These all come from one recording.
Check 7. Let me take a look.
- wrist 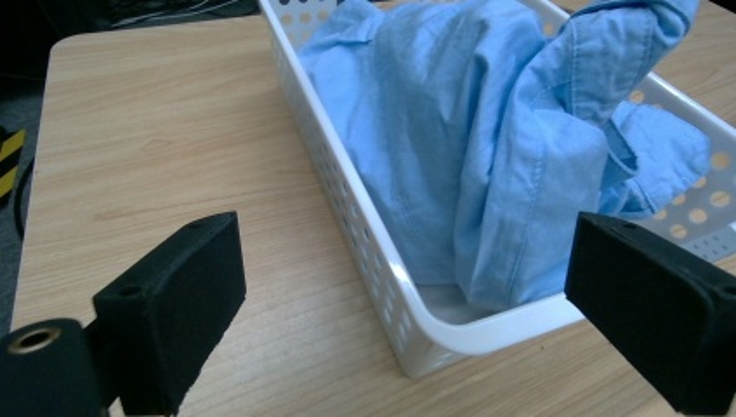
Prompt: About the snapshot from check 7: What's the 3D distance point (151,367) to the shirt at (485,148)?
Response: About 12.2 cm, straight-line.

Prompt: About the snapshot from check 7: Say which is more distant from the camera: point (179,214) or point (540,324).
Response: Farther: point (179,214)

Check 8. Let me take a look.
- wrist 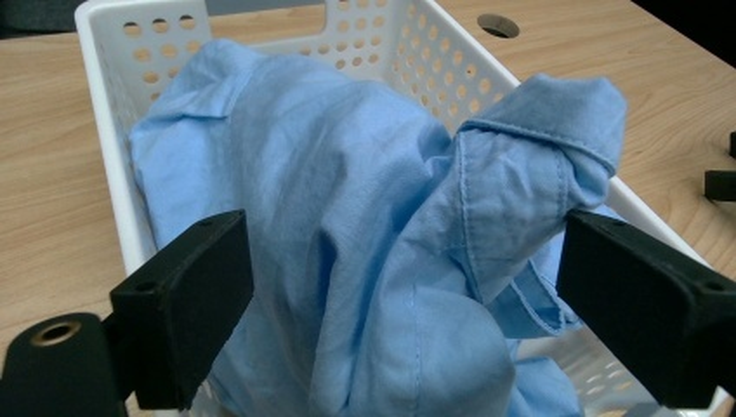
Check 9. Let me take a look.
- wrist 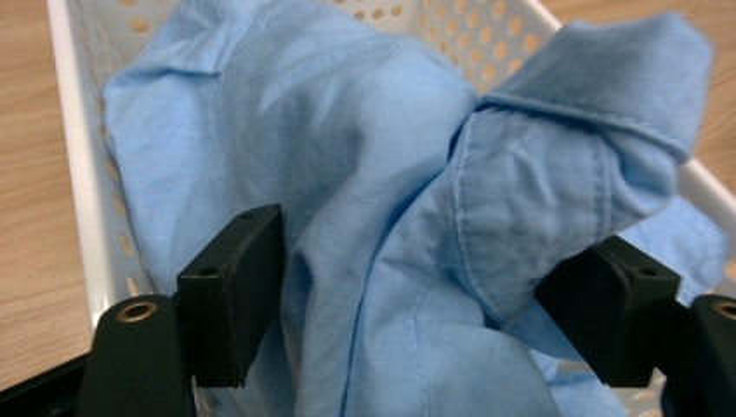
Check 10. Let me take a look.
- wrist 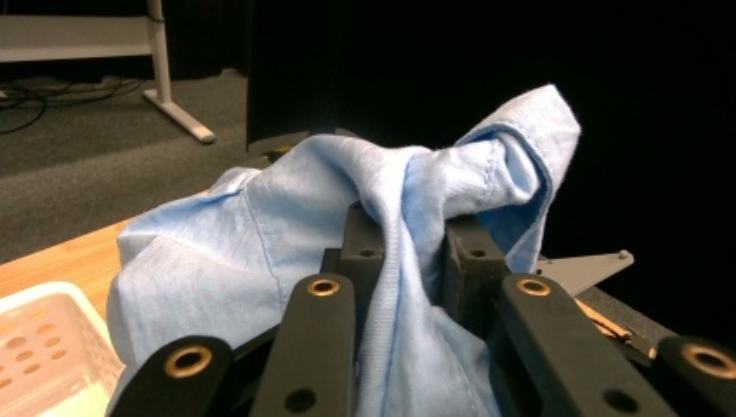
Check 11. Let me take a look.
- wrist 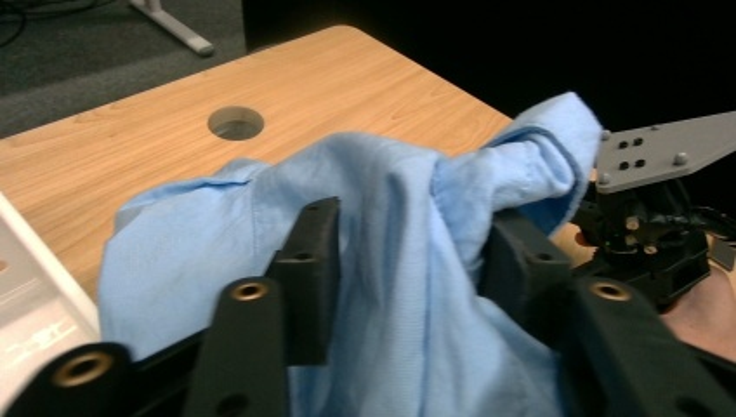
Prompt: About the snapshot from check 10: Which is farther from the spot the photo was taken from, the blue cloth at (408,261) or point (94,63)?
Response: Point (94,63), it's more distant.

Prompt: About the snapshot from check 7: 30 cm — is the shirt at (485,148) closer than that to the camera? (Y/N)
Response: Y.

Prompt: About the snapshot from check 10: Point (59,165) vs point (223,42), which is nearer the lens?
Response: Closer: point (59,165)

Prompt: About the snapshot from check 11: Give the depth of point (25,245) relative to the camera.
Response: Estimated at 15.5 cm.

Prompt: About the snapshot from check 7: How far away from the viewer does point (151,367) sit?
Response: Its depth is about 6.2 cm.

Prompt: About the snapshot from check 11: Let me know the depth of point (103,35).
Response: I'd estimate 141.8 cm.

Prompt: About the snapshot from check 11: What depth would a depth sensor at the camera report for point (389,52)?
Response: About 48.7 cm from the camera.

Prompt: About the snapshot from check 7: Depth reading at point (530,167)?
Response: About 13.4 cm from the camera.

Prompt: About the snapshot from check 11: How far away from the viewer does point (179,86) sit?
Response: Around 36.5 cm.

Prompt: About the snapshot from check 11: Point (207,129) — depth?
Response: It's roughly 33.5 cm from the lens.

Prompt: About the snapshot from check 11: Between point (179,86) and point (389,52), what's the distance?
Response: About 25.7 cm, straight-line.

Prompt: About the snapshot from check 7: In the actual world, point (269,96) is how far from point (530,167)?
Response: About 25.1 cm.

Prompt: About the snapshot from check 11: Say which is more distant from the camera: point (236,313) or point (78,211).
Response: It would be point (78,211).

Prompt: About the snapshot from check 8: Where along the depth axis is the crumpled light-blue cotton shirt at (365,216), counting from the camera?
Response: The camera is 9.4 cm from the crumpled light-blue cotton shirt at (365,216).

